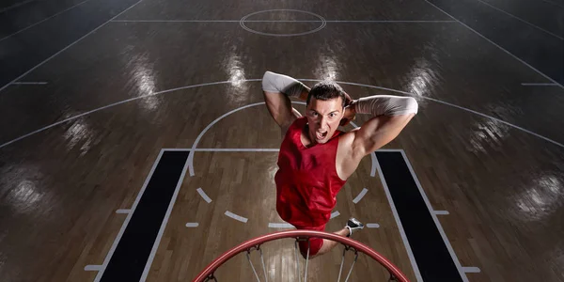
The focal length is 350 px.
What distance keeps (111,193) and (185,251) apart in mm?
1578

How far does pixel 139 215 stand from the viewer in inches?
174

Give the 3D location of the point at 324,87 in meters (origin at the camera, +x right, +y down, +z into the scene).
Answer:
(0.29, -0.36, 2.39)

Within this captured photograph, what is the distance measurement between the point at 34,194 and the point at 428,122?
6344 mm

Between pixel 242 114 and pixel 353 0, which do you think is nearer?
pixel 242 114

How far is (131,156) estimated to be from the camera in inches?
216

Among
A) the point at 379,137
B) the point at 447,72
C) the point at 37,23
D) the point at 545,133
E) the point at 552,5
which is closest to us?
the point at 379,137

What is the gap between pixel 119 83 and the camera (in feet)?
25.3

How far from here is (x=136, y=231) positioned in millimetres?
4195

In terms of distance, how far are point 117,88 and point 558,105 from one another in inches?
355

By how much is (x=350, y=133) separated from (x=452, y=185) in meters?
2.98

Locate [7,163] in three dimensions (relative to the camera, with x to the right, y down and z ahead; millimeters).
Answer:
(-4206, 338, 5328)

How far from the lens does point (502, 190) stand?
484 centimetres

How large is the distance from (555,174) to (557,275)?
1.97 metres

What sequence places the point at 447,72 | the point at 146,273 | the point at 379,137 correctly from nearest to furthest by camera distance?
the point at 379,137 < the point at 146,273 < the point at 447,72

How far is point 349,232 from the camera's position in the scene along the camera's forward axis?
12.6ft

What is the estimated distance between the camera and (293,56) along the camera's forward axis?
9.02 metres

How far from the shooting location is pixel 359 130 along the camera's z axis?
2.69 meters

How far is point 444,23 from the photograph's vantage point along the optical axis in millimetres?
11297

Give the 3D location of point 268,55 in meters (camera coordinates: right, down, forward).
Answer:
(-0.36, -2.23, 9.12)

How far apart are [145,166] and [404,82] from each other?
565cm

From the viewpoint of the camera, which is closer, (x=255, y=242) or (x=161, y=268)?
(x=255, y=242)
